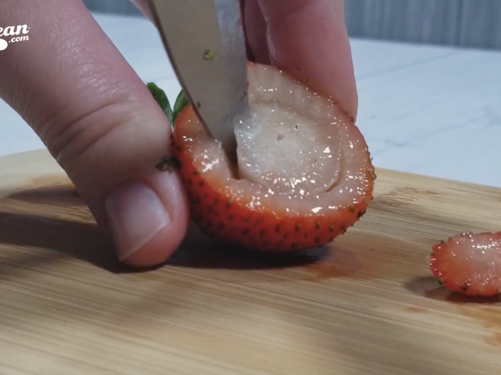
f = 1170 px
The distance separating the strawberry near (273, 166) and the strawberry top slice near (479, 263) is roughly 4.3 centimeters.
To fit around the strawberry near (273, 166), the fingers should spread 3.8 centimeters.
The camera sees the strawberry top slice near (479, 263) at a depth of 21.2 centimeters.
